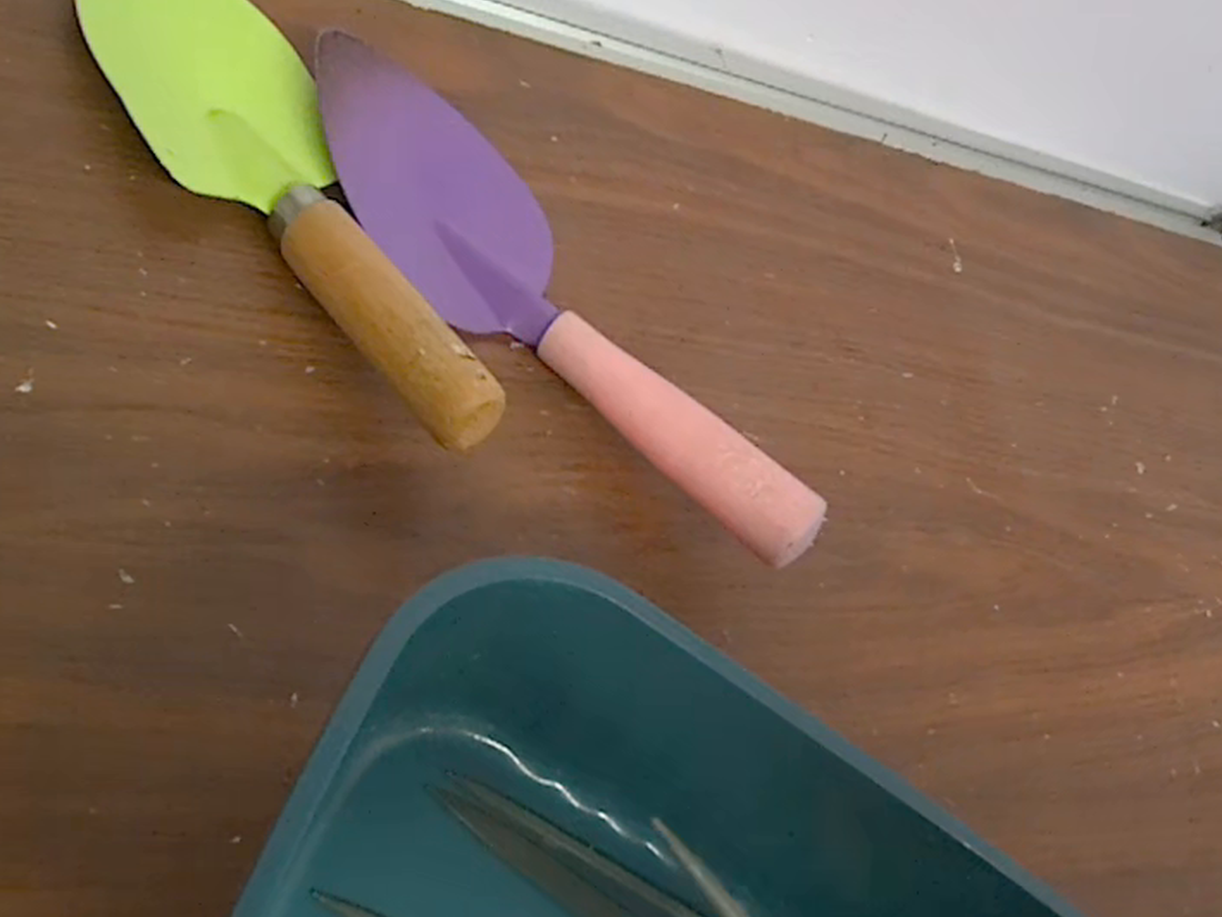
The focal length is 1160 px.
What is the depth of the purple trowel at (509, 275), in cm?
35.5
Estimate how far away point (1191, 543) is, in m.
0.546
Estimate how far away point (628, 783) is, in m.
0.305
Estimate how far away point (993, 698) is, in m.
0.428
